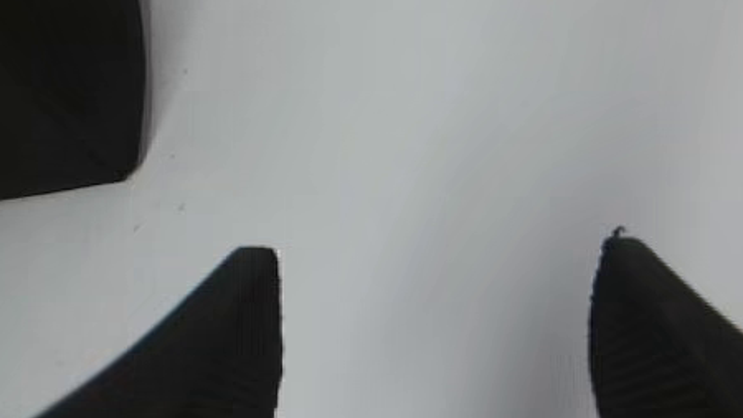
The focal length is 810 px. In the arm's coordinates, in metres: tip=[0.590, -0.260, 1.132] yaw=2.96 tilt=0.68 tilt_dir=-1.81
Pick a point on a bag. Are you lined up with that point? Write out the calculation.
Bag: at (14, 20)
Spot straight below the gripper: (399, 336)
Gap right in the image ~ -0.168 m
Gap up in the image ~ 0.132 m
Image right, in the arm's axes = (cos(yaw), sin(yaw)) = (cos(2.96), sin(2.96)) = (-0.984, 0.181)
Image up, in the arm's axes = (-sin(yaw), cos(yaw)) = (-0.181, -0.984)
Move = gap right * image right + gap up * image up = -0.168 * (-0.984, 0.181) + 0.132 * (-0.181, -0.984) = (0.141, -0.160) m
Goal = tip + move = (0.590, -0.260) + (0.141, -0.160) = (0.731, -0.420) m
Distance to move = sqrt(0.141**2 + (-0.160)**2) = 0.213 m
Lined up (within 0.02 m)? 0.213 >= 0.02, so no
